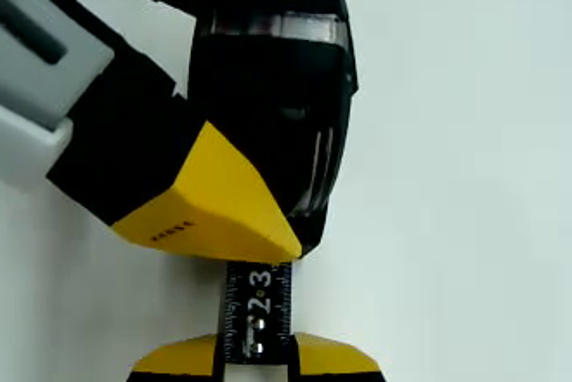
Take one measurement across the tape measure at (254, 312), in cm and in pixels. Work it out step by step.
Physical size ≈ 2.2 cm
Edge pixels: (222, 312), (290, 314)
Size in the image = sqrt((290 - 222)^2 + (314 - 312)^2) = 68 px
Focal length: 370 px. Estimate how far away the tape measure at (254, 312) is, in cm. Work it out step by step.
Depth = focal length * physical size / size in the image = 370 * 2.2 / 68 = 12.0 cm
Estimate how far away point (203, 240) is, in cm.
7.9
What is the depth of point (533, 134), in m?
0.170
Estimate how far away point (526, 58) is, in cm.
20.1
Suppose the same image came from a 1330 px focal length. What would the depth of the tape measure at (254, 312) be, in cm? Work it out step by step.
Depth = focal length * physical size / size in the image = 1330 * 2.2 / 68 = 43.0 cm
